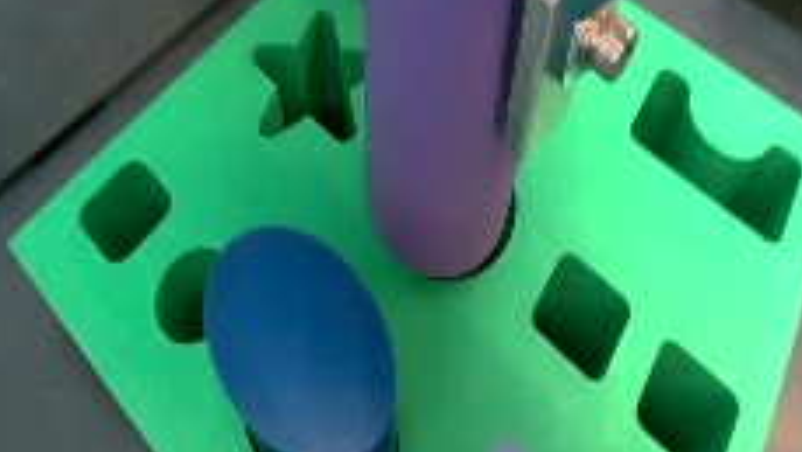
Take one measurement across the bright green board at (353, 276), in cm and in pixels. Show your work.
Real size ~ 25.7 cm
Edges: (49, 200), (780, 383)
Size in pixels = sqrt((780 - 49)**2 + (383 - 200)**2) = 754 px
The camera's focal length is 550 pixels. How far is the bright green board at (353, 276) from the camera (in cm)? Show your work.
Depth = focal length * real size / size in pixels = 550 * 25.7 / 754 = 18.7 cm
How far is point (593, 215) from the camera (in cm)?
20.3
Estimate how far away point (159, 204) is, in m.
0.223
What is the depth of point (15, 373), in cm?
22.0
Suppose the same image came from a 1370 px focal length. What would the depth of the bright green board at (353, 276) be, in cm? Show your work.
Depth = focal length * real size / size in pixels = 1370 * 25.7 / 754 = 46.7 cm
